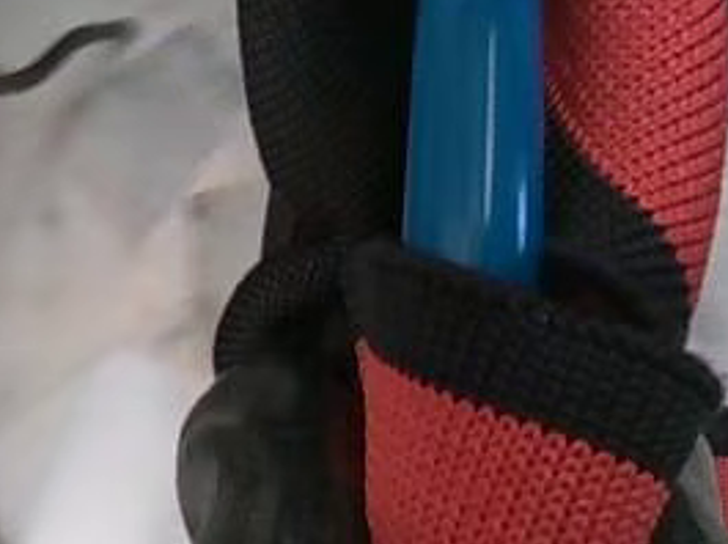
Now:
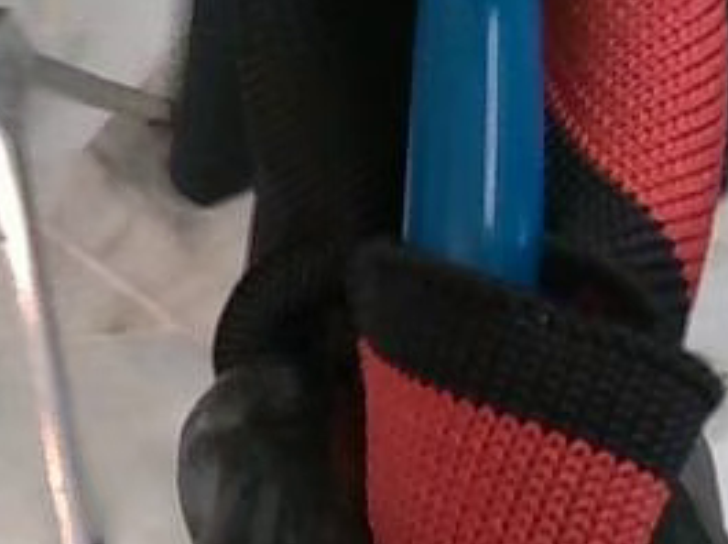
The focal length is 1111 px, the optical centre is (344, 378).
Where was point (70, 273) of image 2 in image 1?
hidden
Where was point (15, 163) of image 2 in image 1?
out of view
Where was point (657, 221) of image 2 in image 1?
on the gripper
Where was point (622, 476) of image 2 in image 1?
on the gripper
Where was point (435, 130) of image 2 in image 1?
on the gripper
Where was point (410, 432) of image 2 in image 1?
on the gripper
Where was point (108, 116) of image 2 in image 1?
out of view
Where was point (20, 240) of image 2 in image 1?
hidden
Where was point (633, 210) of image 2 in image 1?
on the gripper
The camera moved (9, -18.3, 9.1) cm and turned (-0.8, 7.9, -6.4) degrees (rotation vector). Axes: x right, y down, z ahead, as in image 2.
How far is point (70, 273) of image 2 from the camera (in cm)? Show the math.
In image 1: hidden, so can't triangulate
Estimated depth ≈ 90.9 cm
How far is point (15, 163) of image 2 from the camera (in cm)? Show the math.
In image 1: out of view, so can't triangulate
Estimated depth ≈ 65.9 cm
